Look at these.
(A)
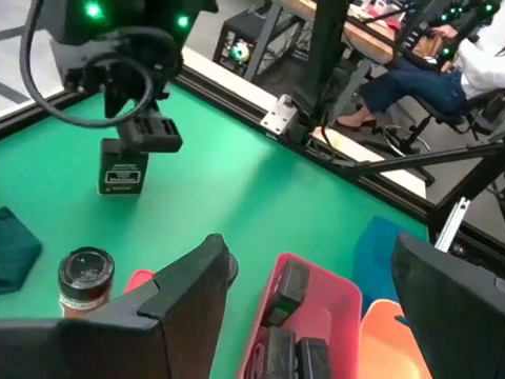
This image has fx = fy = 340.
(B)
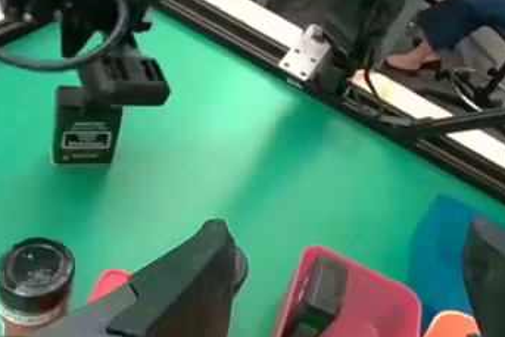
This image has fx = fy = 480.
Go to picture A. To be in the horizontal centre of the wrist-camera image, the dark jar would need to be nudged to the right.
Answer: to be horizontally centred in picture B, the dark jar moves right.
